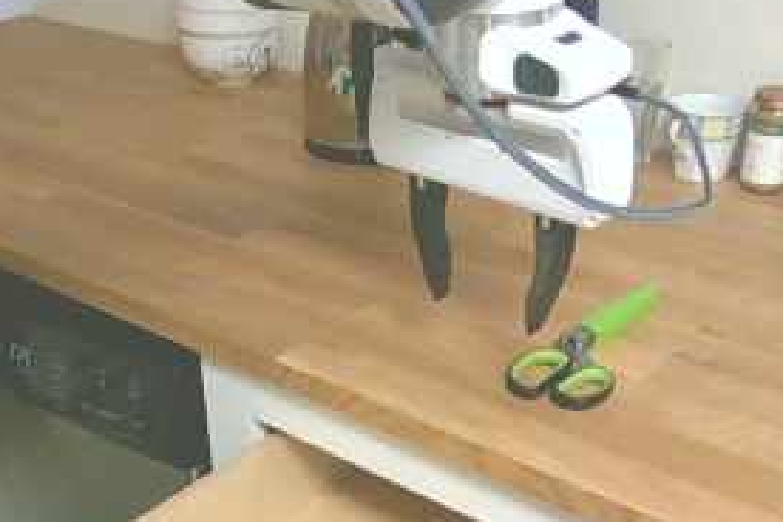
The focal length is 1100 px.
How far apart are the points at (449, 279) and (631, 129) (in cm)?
19.4
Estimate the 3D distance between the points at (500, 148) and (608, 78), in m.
0.086
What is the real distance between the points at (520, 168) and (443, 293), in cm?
14.2
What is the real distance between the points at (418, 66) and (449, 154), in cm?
6.0
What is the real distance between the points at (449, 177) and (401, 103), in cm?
6.1
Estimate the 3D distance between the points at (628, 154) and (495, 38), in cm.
10.6
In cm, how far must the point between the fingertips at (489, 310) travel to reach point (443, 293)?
3.9
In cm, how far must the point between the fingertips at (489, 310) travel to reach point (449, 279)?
4.1
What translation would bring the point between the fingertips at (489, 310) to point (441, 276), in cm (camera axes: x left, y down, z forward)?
3.4, -2.6, 0.9
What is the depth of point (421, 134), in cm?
74.2
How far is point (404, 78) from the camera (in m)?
0.730
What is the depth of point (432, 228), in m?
0.783
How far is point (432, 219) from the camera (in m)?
0.780
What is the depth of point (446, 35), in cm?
65.6
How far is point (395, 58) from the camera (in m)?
0.742
